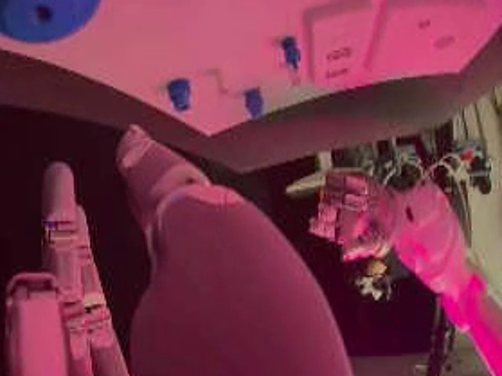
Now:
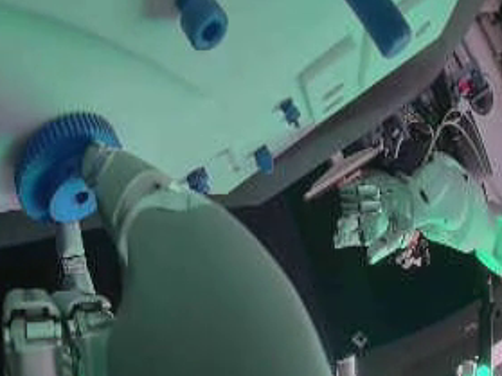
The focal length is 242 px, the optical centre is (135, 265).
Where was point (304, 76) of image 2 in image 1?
[312, 15]
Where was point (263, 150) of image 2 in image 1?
[256, 93]
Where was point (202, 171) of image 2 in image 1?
[186, 85]
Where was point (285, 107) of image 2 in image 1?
[286, 44]
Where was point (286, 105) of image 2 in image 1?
[289, 42]
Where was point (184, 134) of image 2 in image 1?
[172, 19]
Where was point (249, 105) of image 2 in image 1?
[248, 19]
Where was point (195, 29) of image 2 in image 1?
out of view
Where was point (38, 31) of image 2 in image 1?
out of view
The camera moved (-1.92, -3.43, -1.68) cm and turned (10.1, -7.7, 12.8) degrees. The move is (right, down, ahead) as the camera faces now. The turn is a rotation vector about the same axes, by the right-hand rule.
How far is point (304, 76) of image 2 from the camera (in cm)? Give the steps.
Same point in image 1: (312, 15)
Lens distortion: too large to triangulate
Estimated depth: about 13.5 cm
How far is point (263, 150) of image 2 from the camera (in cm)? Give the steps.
Same point in image 1: (256, 93)
Lens distortion: too large to triangulate
Estimated depth: about 24.5 cm
